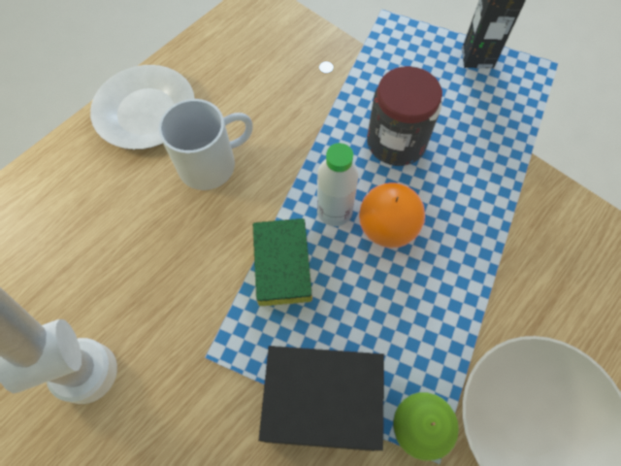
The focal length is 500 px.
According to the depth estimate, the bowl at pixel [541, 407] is 0.56 m from the camera.
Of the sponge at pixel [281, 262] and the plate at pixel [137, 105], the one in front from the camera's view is the sponge.
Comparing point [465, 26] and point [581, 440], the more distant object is point [465, 26].
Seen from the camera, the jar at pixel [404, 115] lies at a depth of 0.59 m.
